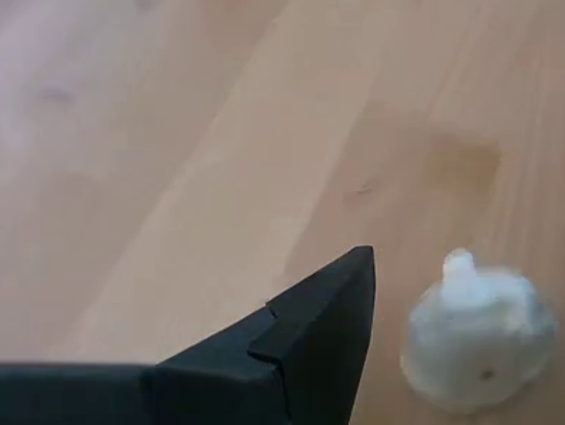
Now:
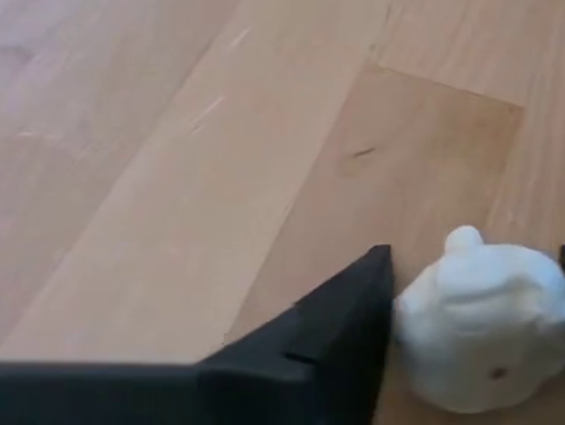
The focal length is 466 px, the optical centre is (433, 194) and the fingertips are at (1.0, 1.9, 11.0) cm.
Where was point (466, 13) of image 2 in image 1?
[454, 63]
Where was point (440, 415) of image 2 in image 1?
[436, 410]
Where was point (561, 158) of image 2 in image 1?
[534, 194]
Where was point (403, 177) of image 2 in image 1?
[399, 210]
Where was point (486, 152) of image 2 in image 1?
[471, 189]
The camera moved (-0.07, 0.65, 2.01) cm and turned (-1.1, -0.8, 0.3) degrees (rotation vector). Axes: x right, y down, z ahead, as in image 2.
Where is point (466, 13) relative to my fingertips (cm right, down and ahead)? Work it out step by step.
Match in image 1: (454, 63)
Lens distortion: small
With the camera's turn undone = (454, 63) rotated by (1.1, 0.8, -0.3) degrees = (460, 53)
Shift in y = 53 − 13 = 40 px
Pixels from centre = 53 − 194 = -141 px
Depth = (focal length × move down − pixels from centre × move ahead) / shift = (466 × 0.65 − (-141) × 2.01) / 40 = (302.9 − (-283.41)) / 40 = 586.31 / 40 = 14.7 cm
Right of the camera = (x − centre x) × depth / focal length = (466 − 433) × 14.7 / 466 = 1.0 cm
Down from the camera = (y − centre y) × depth / focal length = (13 − 194) × 14.7 / 466 = -5.7 cm
Offset = (right, down, depth) − fingertips = (1.0, -5.7, 14.7) − (1.0, 1.9, 11.0) = (0.0, -7.6, 3.7) cm
Would closing now pinch that exact spot? no
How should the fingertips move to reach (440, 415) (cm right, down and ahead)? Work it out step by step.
Match in image 1: (436, 410)
Lens distortion: small, but the point shifts too little to triangulate reliably
Depth by eye ≈ 9.7 cm
Right of the camera = (x − centre x) × depth / focal length = (440 − 433) × 9.7 / 466 = 0.1 cm
Down from the camera = (y − centre y) × depth / focal length = (415 − 194) × 9.7 / 466 = 4.6 cm
Offset = (right, down, depth) − fingertips = (0.1, 4.6, 9.7) − (1.0, 1.9, 11.0) = (-0.9, 2.7, -1.3) cm
Would closing now pinch that exact spot? no
